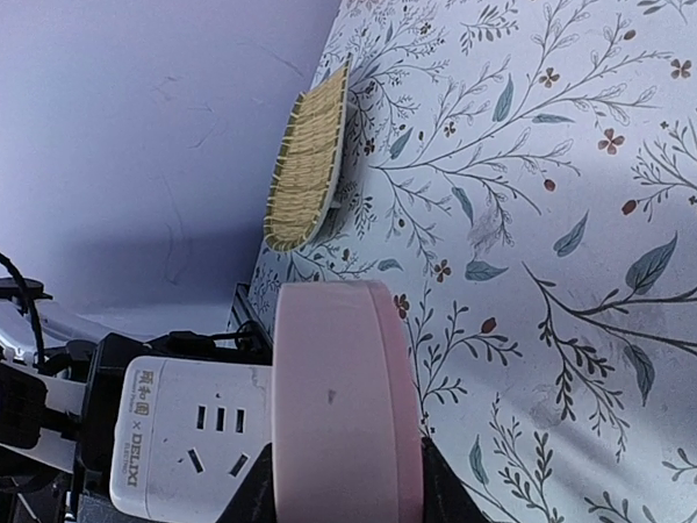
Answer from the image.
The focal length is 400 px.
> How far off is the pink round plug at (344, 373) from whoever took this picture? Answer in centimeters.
approximately 7.3 cm
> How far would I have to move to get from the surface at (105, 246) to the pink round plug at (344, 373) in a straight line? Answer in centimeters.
approximately 60.9 cm
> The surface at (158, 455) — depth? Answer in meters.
approximately 0.102 m
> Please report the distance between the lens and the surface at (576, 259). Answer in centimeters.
approximately 17.1 cm
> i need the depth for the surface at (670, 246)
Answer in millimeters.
approximately 130 mm
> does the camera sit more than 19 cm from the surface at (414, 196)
yep
